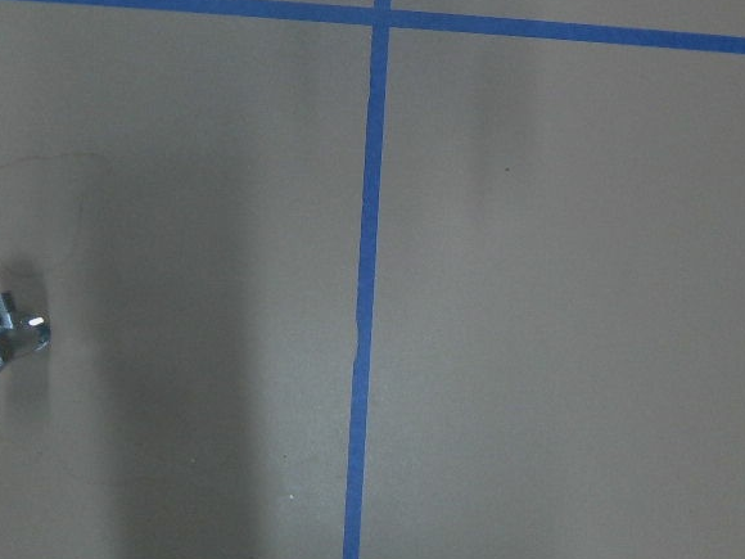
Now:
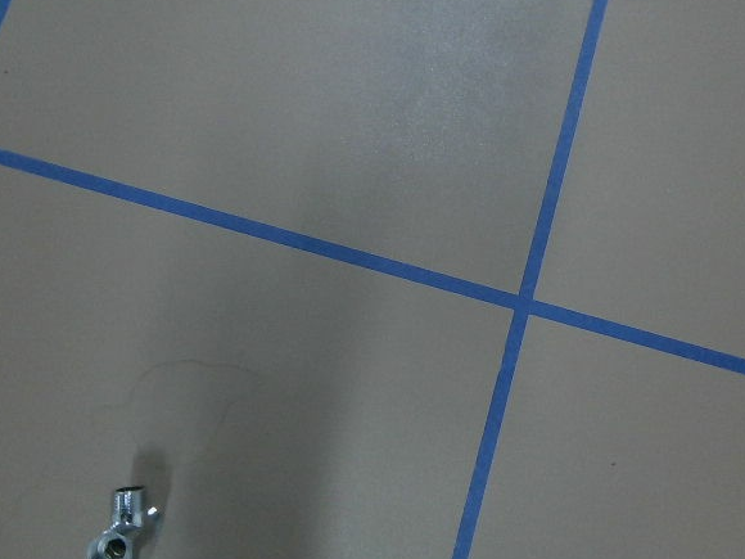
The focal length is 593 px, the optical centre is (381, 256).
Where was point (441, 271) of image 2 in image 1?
out of view
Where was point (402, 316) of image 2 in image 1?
[249, 59]
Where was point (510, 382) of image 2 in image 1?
[383, 107]
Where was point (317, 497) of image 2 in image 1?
[204, 269]
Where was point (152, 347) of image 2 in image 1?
out of view
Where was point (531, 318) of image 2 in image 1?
[392, 30]
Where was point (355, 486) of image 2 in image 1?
[240, 250]
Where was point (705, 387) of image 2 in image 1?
[594, 69]
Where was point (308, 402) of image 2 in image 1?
[169, 174]
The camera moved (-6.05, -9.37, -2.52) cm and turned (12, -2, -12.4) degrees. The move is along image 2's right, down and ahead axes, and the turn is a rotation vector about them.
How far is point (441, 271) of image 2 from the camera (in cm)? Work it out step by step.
Same point in image 1: out of view, so can't triangulate
Depth by eye ≈ 39.8 cm
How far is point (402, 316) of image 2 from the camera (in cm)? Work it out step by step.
Same point in image 1: (249, 59)
Lens distortion: small
Corrected for the turn = (249, 59) rotated by (-12, 2, 12.4) degrees = (306, 170)
Shift in y = 170 - 316 = -146 px
Pixels from centre = 170 - 256 = -86 px
Depth = (focal length · move down - pixels from centre · move ahead) / shift = (593 · (-9.37) - (-86) · (-2.52)) / (-146) = (-5556.41 - 216.72) / (-146) = -5773.13 / (-146) = 39.5 cm
